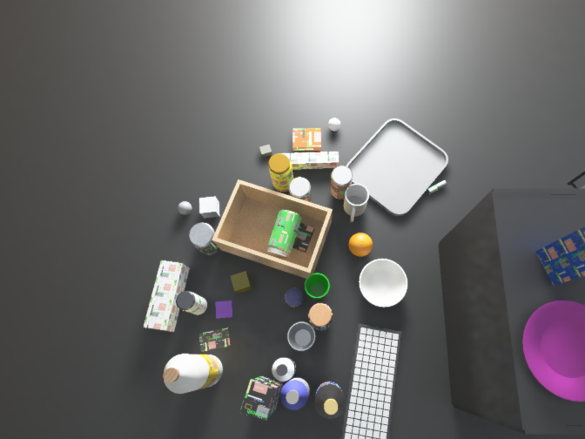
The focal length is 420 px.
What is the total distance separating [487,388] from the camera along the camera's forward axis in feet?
2.968

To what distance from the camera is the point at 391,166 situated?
1.401 meters

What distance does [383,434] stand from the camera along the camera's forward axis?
3.748 feet

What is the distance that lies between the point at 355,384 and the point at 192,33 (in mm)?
1364

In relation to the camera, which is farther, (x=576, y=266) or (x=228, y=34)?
(x=228, y=34)

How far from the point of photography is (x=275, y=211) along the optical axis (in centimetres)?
138.0

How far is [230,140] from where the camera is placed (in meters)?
1.475

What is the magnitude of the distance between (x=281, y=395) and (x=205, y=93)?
1049mm

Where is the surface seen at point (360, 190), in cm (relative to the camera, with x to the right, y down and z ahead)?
(21.6, -9.2, 131.8)

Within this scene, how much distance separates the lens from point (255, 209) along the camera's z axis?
1387 mm

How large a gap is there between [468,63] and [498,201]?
85.5cm

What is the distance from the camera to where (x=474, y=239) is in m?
0.988

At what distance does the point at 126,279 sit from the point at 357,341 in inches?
28.75

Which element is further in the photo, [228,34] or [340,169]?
[228,34]

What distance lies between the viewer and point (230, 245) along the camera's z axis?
123.3cm

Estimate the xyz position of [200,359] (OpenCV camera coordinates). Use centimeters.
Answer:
(-22.7, 34.7, 107.2)

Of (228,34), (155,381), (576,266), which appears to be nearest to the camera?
(576,266)

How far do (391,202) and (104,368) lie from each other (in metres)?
0.995

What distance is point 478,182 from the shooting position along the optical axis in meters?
1.366

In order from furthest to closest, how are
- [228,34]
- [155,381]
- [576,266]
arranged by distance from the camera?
[228,34] → [155,381] → [576,266]

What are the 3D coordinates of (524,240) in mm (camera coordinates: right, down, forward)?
(483, 44, 848)

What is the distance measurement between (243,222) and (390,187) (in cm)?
49.4
